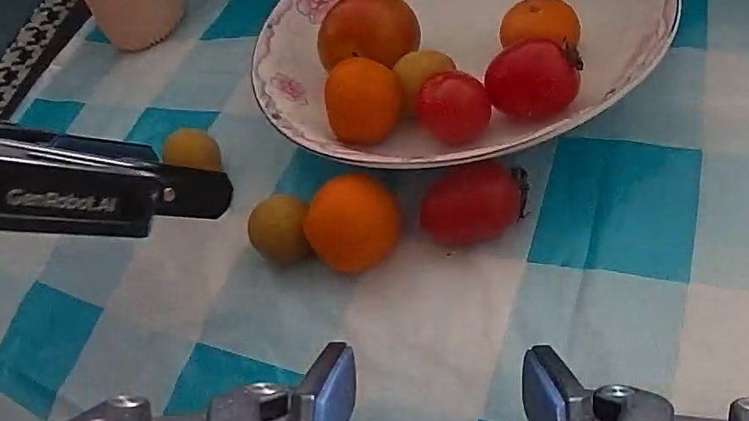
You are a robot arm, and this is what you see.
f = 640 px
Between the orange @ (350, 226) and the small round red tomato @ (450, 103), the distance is 5.7 centimeters.
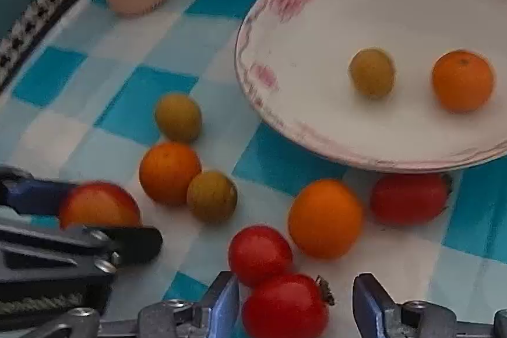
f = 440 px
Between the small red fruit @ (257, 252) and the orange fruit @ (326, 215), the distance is 3.3 centimeters.
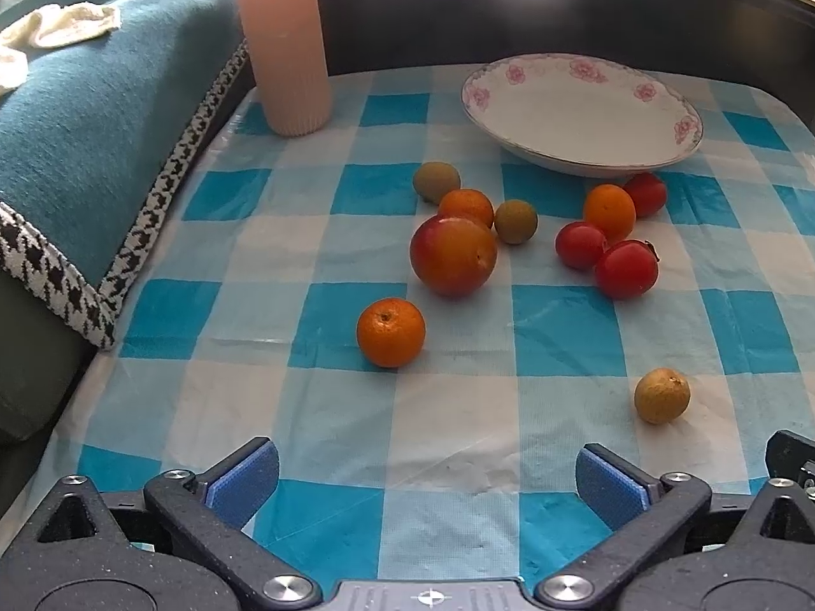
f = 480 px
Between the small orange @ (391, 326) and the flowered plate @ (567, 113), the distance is 25.4 centimeters.
